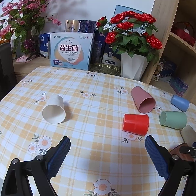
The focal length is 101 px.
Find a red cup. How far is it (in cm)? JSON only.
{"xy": [135, 122], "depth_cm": 25.5}
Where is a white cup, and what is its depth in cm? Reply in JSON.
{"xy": [54, 109], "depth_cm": 24.5}
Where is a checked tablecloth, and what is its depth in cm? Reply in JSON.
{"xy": [91, 101], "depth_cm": 35.3}
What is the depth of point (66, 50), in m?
0.496
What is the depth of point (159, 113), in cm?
39.0
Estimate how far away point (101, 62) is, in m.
0.728
